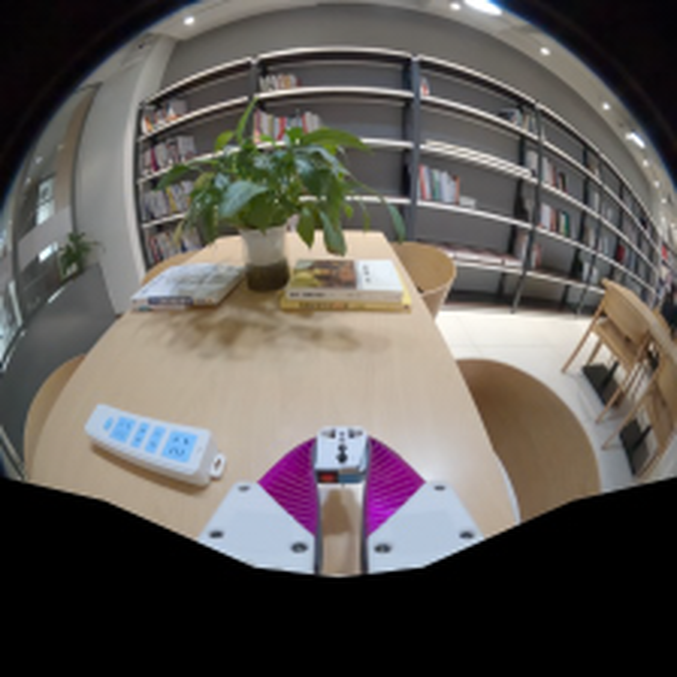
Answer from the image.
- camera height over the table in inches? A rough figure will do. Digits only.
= 9
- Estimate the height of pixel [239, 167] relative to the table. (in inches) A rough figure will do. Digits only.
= 10
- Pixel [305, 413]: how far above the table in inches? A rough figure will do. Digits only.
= 0
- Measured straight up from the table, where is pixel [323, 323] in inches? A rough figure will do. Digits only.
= 0
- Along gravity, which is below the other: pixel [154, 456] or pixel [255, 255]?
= pixel [154, 456]
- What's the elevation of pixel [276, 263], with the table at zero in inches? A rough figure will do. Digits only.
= 2
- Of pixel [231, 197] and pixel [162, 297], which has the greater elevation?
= pixel [231, 197]
